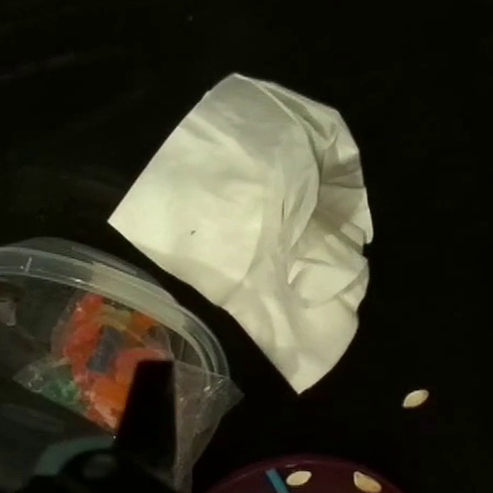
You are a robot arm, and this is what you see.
What's the white paper towel seen at (241, 210)'s width?
Approx. 140 mm.
How far is the white paper towel seen at (241, 210) from me, looking through this camera?
Approx. 451 mm.
dist the white paper towel seen at (241, 210) to the blue stick seen at (275, 478)?
Approx. 203 mm.
